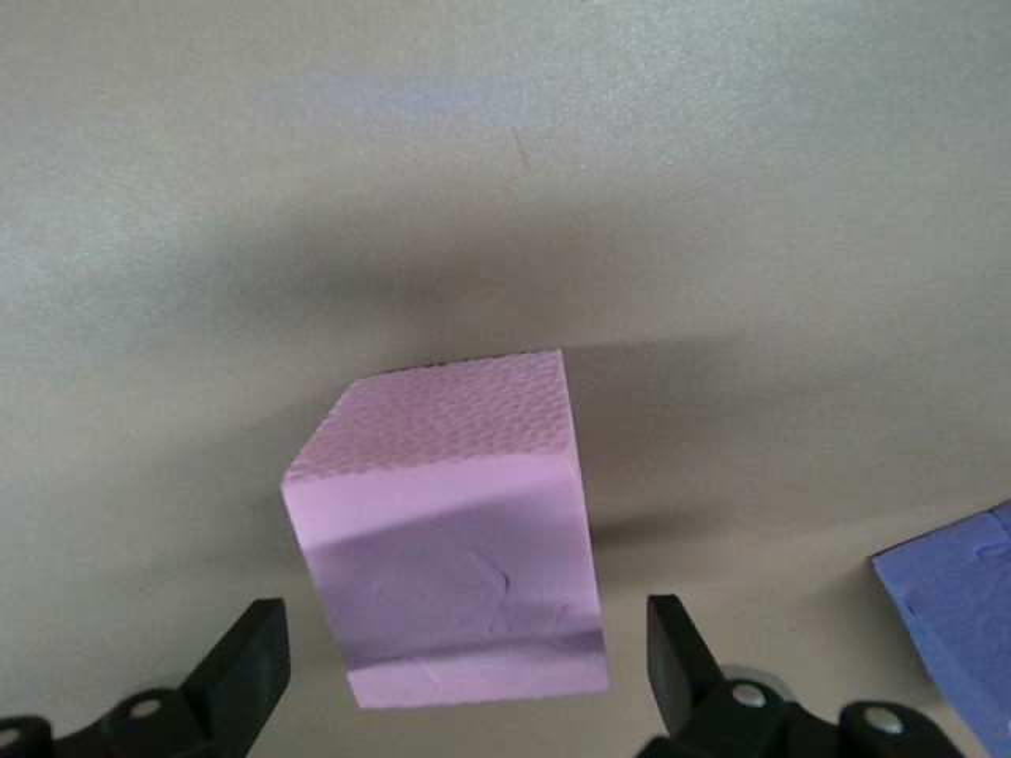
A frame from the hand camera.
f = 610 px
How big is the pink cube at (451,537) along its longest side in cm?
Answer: 8.3 centimeters
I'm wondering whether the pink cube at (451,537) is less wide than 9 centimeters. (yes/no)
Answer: yes
